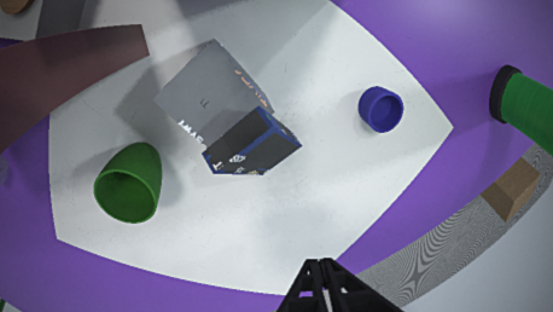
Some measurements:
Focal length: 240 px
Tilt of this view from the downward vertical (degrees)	33 degrees
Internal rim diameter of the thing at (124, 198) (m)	0.049 meters
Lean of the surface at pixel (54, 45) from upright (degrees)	0 degrees
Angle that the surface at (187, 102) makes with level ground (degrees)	0 degrees
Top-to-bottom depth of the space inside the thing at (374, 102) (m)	0.016 meters
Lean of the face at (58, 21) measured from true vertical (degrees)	0 degrees
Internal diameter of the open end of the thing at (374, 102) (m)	0.034 meters
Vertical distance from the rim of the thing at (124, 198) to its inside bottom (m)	0.052 meters
